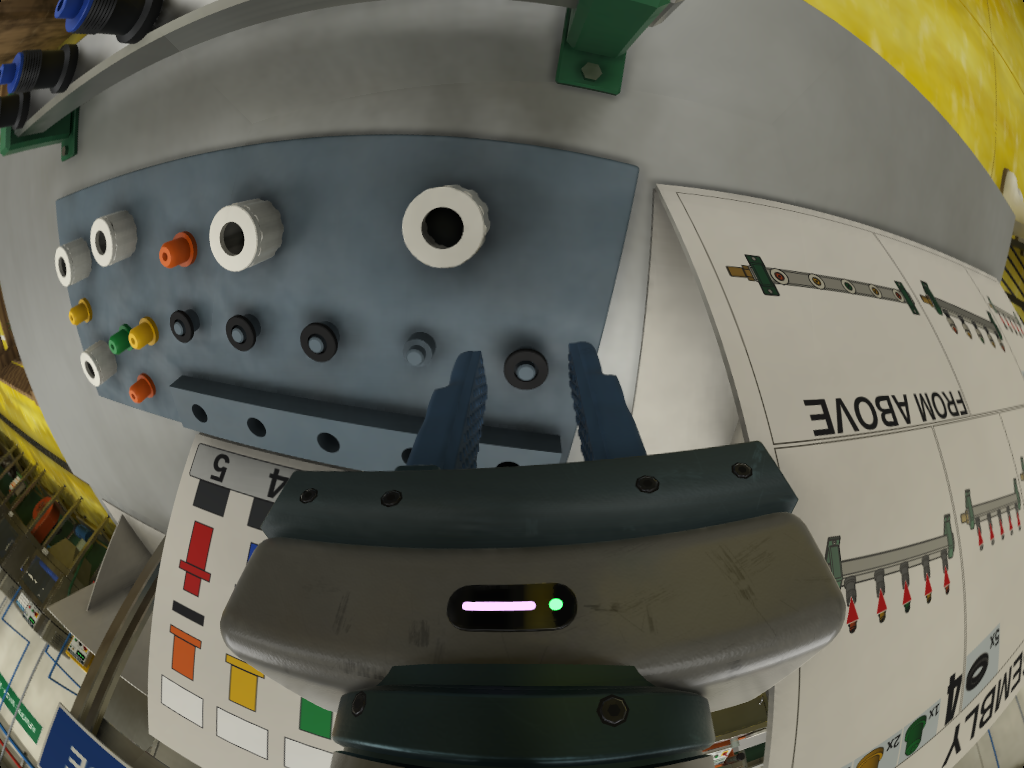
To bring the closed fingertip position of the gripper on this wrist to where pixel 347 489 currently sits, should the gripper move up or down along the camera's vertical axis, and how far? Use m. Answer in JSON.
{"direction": "down", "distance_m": 0.030}

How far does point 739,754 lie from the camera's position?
145.2cm

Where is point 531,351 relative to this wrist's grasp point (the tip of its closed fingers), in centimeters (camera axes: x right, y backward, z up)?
(0.4, -3.6, 1.0)

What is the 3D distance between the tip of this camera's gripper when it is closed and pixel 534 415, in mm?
78

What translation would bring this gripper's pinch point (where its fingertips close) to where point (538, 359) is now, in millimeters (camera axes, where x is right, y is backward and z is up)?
(8, -38, 6)

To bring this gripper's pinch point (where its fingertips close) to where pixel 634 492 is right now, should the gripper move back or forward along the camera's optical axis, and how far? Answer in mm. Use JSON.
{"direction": "back", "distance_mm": 96}

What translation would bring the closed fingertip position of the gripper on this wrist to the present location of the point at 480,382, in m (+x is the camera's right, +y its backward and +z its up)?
(-0.018, 0.016, -0.007)

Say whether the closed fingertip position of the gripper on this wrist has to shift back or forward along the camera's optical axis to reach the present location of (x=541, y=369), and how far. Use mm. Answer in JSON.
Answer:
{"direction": "forward", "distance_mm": 41}

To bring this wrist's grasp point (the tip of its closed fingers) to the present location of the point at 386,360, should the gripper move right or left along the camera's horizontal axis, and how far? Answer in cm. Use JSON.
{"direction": "left", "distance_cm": 8.1}

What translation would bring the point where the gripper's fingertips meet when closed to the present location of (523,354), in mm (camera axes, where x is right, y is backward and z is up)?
(0, -37, 8)

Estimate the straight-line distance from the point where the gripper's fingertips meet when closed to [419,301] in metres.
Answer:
0.08

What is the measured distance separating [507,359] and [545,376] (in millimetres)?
23

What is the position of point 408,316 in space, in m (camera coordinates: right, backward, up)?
(-0.057, -0.206, 0.037)

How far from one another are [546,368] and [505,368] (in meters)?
0.02

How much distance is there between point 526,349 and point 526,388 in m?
0.02

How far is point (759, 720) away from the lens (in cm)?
153.8

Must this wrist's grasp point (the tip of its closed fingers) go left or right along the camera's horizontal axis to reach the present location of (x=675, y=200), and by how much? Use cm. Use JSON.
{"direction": "right", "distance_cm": 7.2}

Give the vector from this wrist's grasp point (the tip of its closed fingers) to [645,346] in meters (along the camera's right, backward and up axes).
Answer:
(0.072, -0.052, 0.015)

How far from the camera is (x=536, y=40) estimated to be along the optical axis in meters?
0.14

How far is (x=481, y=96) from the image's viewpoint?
15.2 cm
